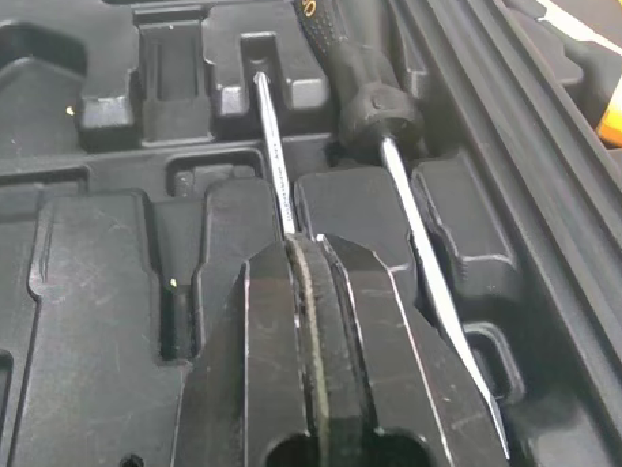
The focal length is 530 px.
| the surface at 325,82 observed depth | 14.2 centimetres |
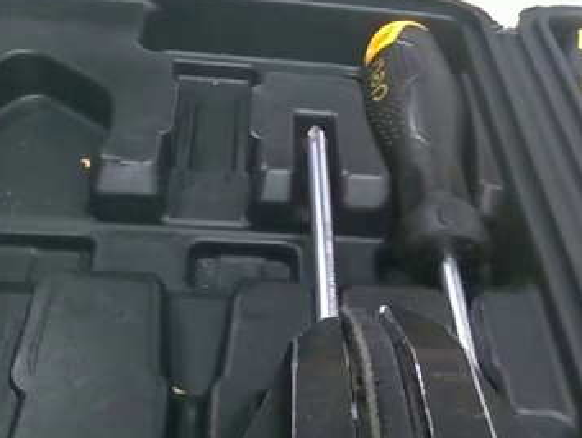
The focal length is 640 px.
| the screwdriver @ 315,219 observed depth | 13.9 centimetres |
